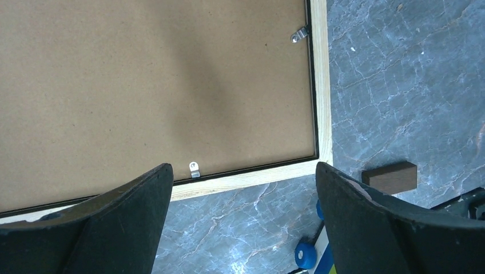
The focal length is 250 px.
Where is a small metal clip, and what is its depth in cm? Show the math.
Position in the image: (300, 34)
Edge pixels: (291, 40), (307, 30)
Apparent size = √((307 − 291)² + (40 − 30)²) = 19 px
Physical size ≈ 1.7 cm
Depth = focal length × physical size / apparent size = 250 × 1.7 / 19 = 22.4 cm
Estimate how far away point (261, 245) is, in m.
0.287
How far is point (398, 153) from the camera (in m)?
0.284
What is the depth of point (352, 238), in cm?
9.8
